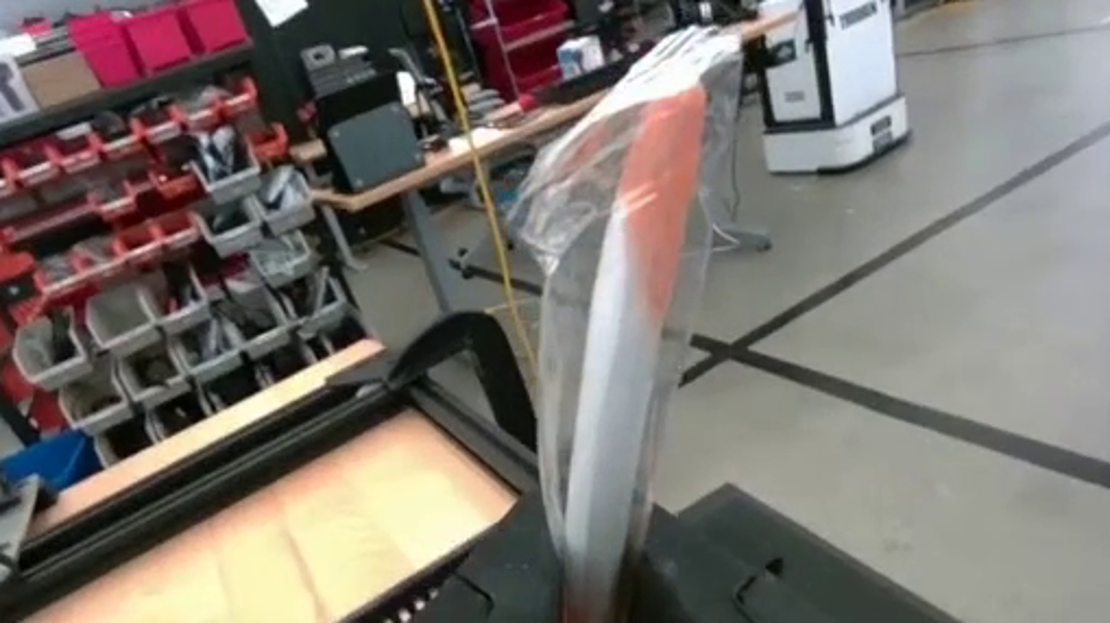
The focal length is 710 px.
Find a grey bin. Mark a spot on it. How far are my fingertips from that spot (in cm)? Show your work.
Where the fingertips would meet: at (575, 516), depth ≈ 10.9 cm
Grey bin: at (123, 316), depth ≈ 191.3 cm
Forward = object depth - fingertip depth = 191.3 - 10.9 = 180.4 cm
Right of the fingertips ≈ -106.0 cm
Down from the fingertips ≈ -23.5 cm
Total distance = √(forward² + right² + down²) = √(180.4² + (-106.0)² + (-23.5)²) = 210.6 cm
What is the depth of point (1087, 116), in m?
2.801
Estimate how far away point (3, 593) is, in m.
0.430
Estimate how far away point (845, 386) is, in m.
1.818
